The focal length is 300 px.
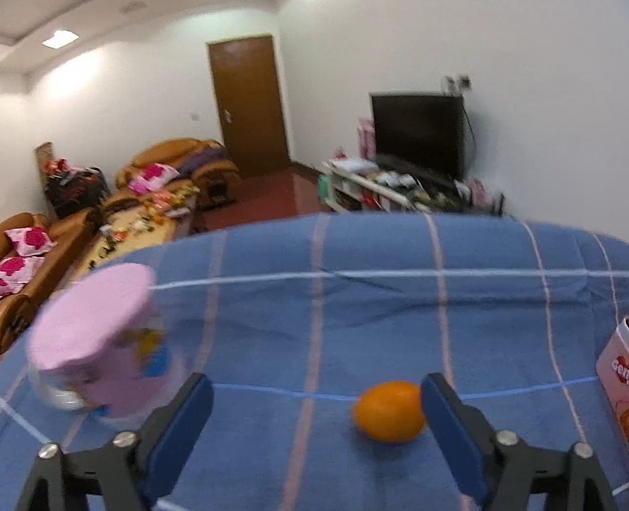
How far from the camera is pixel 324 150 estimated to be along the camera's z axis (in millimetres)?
3192

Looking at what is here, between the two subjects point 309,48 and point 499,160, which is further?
point 309,48

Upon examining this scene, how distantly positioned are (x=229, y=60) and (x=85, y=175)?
7.698 feet

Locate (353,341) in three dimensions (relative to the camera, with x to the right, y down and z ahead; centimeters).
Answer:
(2.7, 5.8, 19.7)

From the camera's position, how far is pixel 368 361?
18.5 centimetres

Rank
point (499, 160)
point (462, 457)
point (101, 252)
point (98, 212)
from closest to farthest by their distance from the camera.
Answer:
point (462, 457)
point (499, 160)
point (101, 252)
point (98, 212)

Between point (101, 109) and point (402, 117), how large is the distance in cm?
370.8

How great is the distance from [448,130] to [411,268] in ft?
4.57

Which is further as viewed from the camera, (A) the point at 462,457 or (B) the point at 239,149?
(B) the point at 239,149

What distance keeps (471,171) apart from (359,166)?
2.525 ft

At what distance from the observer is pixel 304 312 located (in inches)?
8.54

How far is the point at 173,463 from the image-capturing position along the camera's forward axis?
63 millimetres

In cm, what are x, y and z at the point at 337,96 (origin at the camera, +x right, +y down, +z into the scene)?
(21.4, -151.8, 255.4)

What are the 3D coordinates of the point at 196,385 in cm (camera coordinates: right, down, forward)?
(-4.2, 4.4, 9.2)

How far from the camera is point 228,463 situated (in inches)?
5.20

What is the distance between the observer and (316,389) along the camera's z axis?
0.17m

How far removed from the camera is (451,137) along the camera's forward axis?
129.5 cm

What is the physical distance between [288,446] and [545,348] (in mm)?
194

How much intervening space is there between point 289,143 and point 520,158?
11.575ft

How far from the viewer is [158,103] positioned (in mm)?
3192

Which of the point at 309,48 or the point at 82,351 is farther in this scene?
the point at 309,48

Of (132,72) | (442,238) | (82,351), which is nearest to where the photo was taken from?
(82,351)

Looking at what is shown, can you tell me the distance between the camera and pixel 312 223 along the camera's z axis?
0.25 m
